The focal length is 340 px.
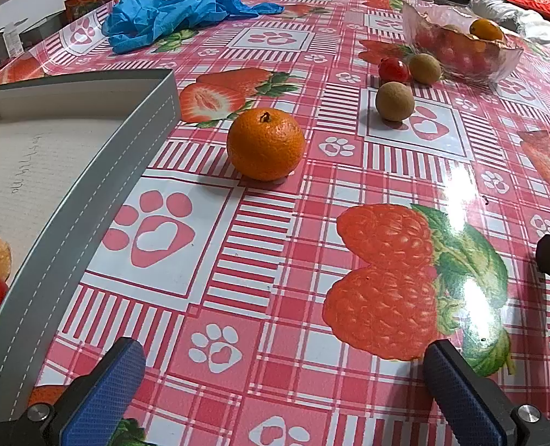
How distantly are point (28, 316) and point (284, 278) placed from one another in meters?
0.102

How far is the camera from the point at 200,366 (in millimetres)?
108

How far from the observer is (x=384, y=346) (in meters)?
0.111

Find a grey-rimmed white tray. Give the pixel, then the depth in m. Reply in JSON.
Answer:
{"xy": [101, 178], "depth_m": 0.135}

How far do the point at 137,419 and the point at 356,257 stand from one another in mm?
106

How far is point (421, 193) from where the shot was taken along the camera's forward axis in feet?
0.527

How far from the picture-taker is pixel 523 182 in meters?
0.170

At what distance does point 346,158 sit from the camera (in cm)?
17.8

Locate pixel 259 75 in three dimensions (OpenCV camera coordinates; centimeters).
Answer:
(-1.2, -11.4, 24.2)

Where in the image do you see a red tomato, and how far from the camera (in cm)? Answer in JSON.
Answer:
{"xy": [393, 68], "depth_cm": 22.3}

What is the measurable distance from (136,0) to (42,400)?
0.478 m

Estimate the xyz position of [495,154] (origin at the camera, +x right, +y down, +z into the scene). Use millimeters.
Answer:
(145, -48, 185)

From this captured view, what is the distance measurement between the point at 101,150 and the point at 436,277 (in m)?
0.153

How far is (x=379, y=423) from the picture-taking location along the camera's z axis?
94 millimetres

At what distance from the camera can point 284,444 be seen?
0.297 ft

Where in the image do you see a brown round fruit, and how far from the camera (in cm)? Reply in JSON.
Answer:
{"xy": [395, 102], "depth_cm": 18.8}

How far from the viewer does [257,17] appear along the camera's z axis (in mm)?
358

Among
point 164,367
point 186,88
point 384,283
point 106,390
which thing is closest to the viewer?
point 106,390

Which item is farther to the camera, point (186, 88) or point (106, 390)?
point (186, 88)

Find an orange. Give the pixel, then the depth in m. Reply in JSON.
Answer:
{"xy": [265, 144], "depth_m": 0.147}

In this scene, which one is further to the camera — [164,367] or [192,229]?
[192,229]
